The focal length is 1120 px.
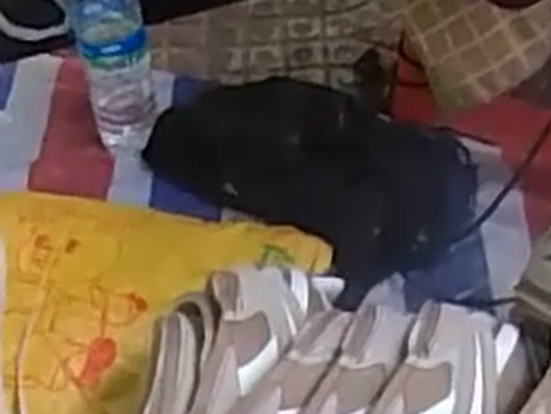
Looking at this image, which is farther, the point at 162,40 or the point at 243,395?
the point at 162,40

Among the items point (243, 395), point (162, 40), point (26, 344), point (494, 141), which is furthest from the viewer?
point (162, 40)

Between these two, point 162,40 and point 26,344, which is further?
point 162,40

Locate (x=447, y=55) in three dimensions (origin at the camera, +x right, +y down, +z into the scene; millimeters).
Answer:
(151, -132, 975)

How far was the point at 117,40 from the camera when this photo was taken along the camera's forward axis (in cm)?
102.4

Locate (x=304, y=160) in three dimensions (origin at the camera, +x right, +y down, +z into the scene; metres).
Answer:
(0.026, -0.042, 1.023)

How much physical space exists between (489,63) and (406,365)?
13.81 inches

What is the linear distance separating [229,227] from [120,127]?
0.571ft

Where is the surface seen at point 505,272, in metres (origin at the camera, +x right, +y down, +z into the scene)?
(0.207, 0.059, 0.998)

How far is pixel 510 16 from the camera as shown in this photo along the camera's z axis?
3.065 ft

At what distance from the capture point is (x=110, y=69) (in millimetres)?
1045

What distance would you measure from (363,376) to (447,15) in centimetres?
38.0

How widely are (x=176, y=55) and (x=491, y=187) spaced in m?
0.398

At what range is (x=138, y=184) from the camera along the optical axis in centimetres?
105.5

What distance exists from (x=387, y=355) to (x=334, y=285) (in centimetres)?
13.7

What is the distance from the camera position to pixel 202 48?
1.224 m

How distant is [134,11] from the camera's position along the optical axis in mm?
1025

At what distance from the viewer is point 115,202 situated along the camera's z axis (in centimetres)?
102.9

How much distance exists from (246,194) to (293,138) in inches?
2.85

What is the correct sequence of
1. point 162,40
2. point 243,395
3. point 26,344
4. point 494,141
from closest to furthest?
point 243,395, point 26,344, point 494,141, point 162,40

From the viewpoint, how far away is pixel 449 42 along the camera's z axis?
3.176 feet

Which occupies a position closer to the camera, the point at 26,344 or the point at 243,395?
the point at 243,395

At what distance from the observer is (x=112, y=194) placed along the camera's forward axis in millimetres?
1041
